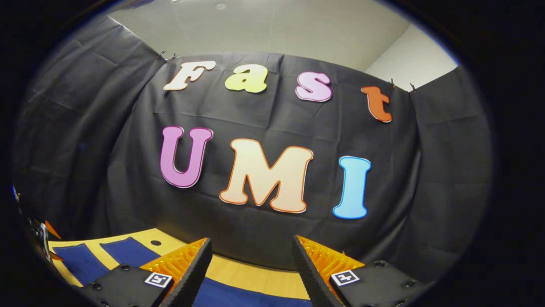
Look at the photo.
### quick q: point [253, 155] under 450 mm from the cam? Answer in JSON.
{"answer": false}

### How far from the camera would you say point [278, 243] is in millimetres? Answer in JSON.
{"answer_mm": 544}

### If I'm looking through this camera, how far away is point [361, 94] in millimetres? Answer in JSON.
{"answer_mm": 776}

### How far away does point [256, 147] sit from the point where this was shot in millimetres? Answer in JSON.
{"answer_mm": 666}

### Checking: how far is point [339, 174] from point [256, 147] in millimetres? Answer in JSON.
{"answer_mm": 375}

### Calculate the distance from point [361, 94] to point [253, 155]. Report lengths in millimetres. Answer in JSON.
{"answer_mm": 736}

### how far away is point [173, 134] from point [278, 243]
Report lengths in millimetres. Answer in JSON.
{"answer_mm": 729}

